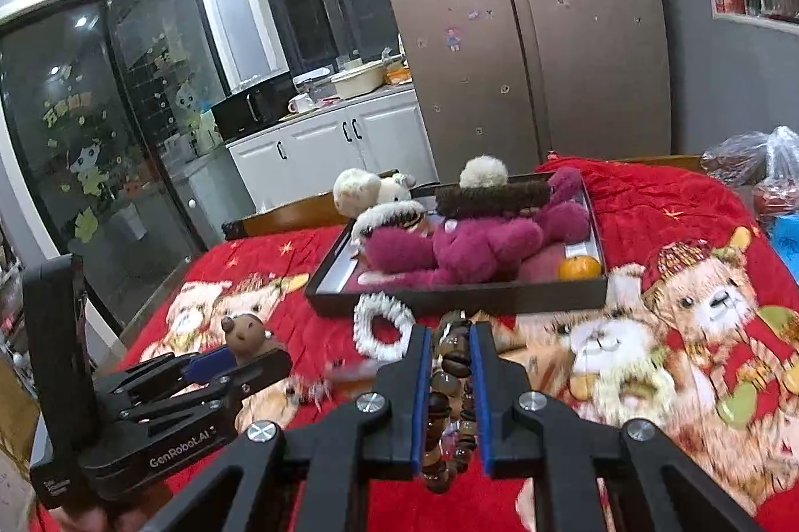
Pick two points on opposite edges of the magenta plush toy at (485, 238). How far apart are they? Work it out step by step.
Actual size ≈ 23.1 cm
Edges: (381, 273), (584, 207)
Apparent size = sqrt((584 - 381)^2 + (273 - 207)^2) = 213 px
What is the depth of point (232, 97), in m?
1.649
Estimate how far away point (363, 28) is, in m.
1.794
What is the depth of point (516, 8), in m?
0.943
